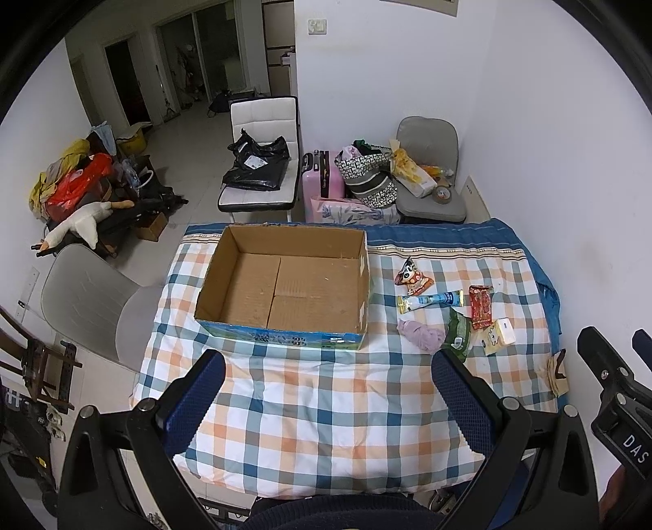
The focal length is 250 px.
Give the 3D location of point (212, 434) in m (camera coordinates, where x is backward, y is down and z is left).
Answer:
(-0.397, 0.325, 0.236)

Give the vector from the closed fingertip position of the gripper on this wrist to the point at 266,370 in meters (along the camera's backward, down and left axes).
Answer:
(-0.349, 0.160, 0.126)

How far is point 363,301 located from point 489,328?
32.5 cm

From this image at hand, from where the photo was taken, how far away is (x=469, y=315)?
1.819 feet

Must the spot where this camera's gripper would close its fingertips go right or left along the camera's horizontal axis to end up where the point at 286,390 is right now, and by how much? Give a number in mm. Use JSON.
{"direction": "left", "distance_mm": 84}

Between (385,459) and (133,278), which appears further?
(133,278)

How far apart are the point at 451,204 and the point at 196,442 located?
1.47 metres

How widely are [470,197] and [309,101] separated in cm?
104.1

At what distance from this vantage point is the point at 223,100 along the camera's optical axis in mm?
2880

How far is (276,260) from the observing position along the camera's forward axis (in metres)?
0.64

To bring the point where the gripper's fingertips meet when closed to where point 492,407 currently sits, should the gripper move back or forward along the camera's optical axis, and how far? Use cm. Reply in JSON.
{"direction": "back", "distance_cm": 6.6}

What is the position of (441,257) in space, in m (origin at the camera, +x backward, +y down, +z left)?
(-0.647, -0.051, -0.316)

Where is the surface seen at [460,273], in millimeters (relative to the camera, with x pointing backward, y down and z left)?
(-612, -7, -359)

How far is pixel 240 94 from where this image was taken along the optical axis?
9.761ft

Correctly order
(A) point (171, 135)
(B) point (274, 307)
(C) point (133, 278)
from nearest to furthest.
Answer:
1. (B) point (274, 307)
2. (C) point (133, 278)
3. (A) point (171, 135)

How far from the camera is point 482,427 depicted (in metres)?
0.06

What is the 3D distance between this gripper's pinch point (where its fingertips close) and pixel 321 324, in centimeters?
42.6

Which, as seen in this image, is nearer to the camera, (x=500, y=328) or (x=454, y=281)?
(x=500, y=328)

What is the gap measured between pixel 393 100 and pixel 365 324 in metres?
1.25

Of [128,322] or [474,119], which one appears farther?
[474,119]

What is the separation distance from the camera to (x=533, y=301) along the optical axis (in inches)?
21.48

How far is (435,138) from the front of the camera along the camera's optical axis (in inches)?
46.69

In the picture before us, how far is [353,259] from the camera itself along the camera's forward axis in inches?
25.34

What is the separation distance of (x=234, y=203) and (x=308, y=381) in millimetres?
1063

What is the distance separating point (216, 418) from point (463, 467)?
1.806 feet

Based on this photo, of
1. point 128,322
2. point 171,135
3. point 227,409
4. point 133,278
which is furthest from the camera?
point 171,135

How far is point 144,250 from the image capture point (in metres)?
1.60
